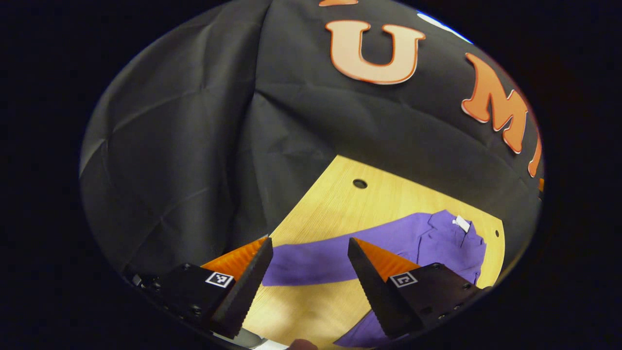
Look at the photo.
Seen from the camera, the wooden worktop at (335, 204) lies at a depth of 46 cm.
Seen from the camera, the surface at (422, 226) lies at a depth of 38 cm.
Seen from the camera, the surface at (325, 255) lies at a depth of 29 cm.
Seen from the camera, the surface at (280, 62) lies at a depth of 47 cm.
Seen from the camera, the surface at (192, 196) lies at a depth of 46 cm.
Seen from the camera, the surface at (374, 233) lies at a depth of 34 cm.
